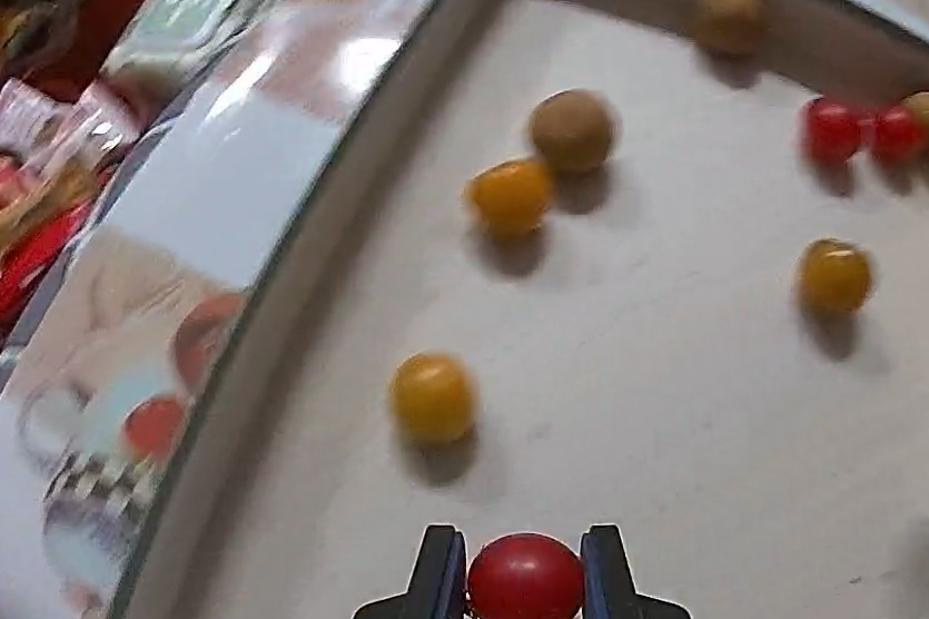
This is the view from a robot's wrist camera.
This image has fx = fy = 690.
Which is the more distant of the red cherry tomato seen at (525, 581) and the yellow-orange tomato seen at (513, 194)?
Looking at the red cherry tomato seen at (525, 581) and the yellow-orange tomato seen at (513, 194), the one further back is the yellow-orange tomato.
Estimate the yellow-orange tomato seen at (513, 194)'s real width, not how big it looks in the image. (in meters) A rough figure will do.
The breadth of the yellow-orange tomato seen at (513, 194) is about 0.02 m.
